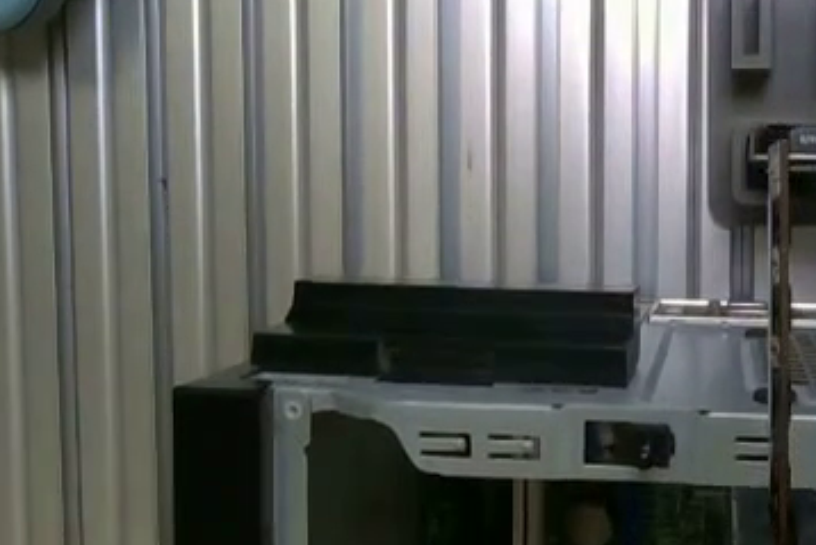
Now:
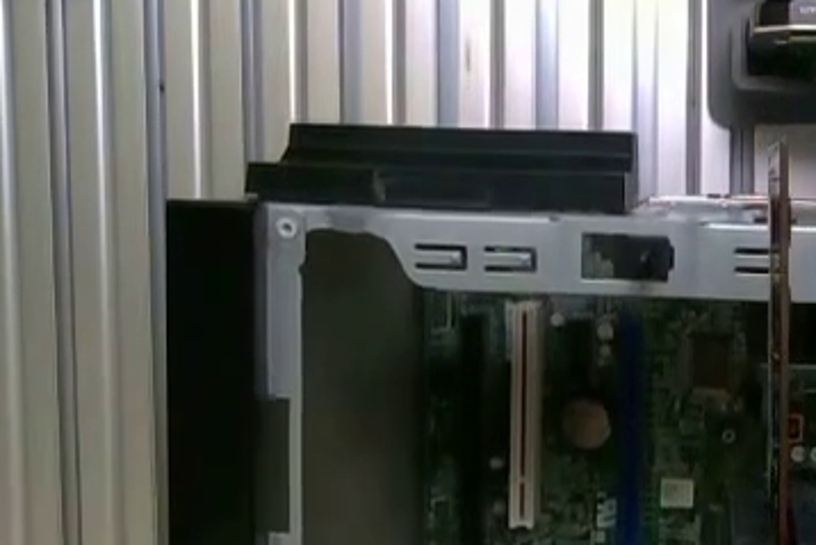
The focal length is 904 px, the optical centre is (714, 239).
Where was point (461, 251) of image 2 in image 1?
[465, 439]
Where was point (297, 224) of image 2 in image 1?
[303, 406]
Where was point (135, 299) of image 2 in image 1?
[139, 396]
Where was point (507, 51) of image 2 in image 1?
[508, 152]
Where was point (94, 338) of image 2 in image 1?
[98, 435]
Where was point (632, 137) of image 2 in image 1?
[633, 297]
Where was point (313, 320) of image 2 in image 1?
[318, 491]
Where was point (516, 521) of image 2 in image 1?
out of view
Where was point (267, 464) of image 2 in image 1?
out of view
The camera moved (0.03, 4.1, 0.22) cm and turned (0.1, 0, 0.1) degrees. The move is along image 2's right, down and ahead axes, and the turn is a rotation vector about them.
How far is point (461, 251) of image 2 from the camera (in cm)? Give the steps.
In image 1: (465, 439)
Lens distortion: small
Corrected for the turn = (465, 439) rotated by (-0.1, 0, -0.1) degrees = (465, 441)
Parallax in y = 441 − 251 = 190 px
Pixels from centre = 441 − 239 = 202 px
Depth = (focal length × move down − pixels from centre × move ahead) / parallax = (904 × 4.1 − 202 × 0.22) / 190 = (3706.4 − 44.44) / 190 = 3661.96 / 190 = 19.3 cm
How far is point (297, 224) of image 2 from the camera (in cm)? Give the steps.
In image 1: (303, 406)
Lens distortion: small
Corrected for the turn = (303, 406) rotated by (-0.1, 0, -0.1) degrees = (303, 408)
Parallax in y = 408 − 224 = 184 px
Pixels from centre = 408 − 239 = 169 px
Depth = (focal length × move down − pixels from centre × move ahead) / parallax = (904 × 4.1 − 169 × 0.22) / 184 = (3706.4 − 37.18) / 184 = 3669.22 / 184 = 19.9 cm
